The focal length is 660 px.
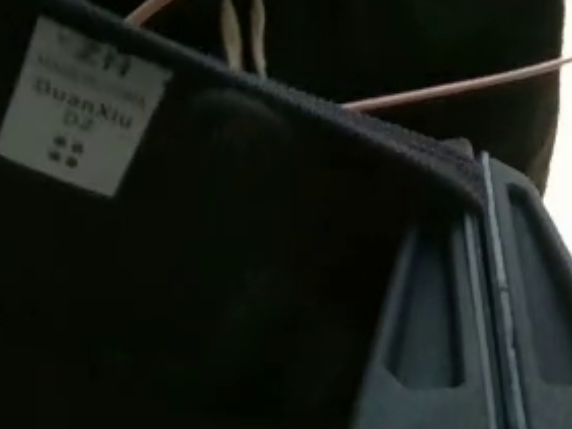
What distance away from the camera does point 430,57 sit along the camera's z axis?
50.6 centimetres

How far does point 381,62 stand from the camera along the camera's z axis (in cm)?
50.0

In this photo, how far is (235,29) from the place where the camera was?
42.6 centimetres

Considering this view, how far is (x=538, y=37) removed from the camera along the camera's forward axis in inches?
19.55

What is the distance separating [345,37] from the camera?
47.5cm

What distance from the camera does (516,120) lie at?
55.6 centimetres

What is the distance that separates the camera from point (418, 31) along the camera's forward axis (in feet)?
1.602
